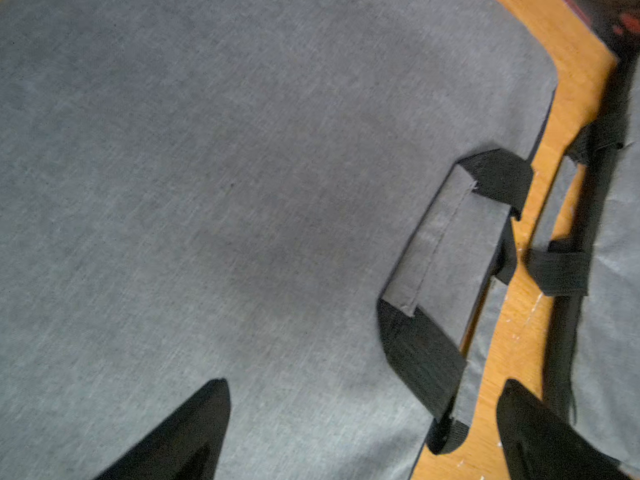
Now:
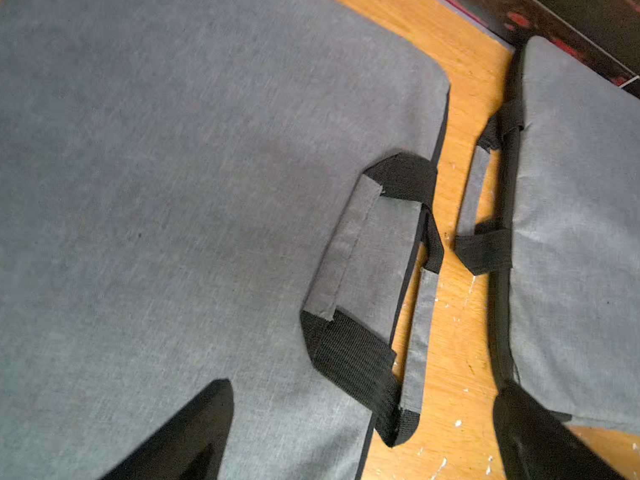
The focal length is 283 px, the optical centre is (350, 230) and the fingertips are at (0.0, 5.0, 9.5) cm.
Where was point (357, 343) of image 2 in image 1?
[431, 345]
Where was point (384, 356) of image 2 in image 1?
[456, 365]
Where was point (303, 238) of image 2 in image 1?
[390, 222]
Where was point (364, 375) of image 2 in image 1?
[433, 380]
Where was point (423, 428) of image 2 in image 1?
[468, 442]
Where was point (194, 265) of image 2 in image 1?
[281, 229]
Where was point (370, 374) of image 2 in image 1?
[440, 381]
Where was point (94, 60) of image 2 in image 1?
out of view
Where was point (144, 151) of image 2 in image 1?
[245, 94]
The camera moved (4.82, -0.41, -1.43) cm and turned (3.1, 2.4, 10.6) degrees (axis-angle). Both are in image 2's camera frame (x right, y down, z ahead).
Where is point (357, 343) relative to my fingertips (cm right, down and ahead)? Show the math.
Same point in image 1: (431, 345)
Lens distortion: small
Without the rotation = (431, 345) rotated by (-3.1, -2.4, -10.6) degrees = (441, 345)
Parallax in x = 441 - 357 = 84 px
Pixels from centre = 441 - 350 = 91 px
Depth = (focal length * move right - pixels from centre * move ahead) / parallax = (283 * 4.82 - 91 * (-1.43)) / 84 = (1364.06 - (-130.13)) / 84 = 1494.19 / 84 = 17.8 cm
Right of the camera ~ 0.4 cm
Down from the camera ~ 6.6 cm
Offset = (right, down, depth) - fingertips = (0.4, 6.6, 17.8) - (0.0, 5.0, 9.5) = (0.4, 1.6, 8.3) cm
Between the fingers? no
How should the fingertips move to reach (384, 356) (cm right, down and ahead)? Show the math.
Same point in image 1: (456, 365)
Lens distortion: small
Without the rotation = (456, 365) rotated by (-3.1, -2.4, -10.6) degrees = (470, 361)
Parallax in x = 470 - 384 = 86 px
Pixels from centre = 470 - 350 = 120 px
Depth = (focal length * move right - pixels from centre * move ahead) / parallax = (283 * 4.82 - 120 * (-1.43)) / 86 = (1364.06 - (-171.6)) / 86 = 1535.66 / 86 = 17.9 cm
Right of the camera ~ 2.1 cm
Down from the camera ~ 7.4 cm
Offset = (right, down, depth) - fingertips = (2.1, 7.4, 17.9) - (0.0, 5.0, 9.5) = (2.1, 2.4, 8.4) cm
Between the fingers? no
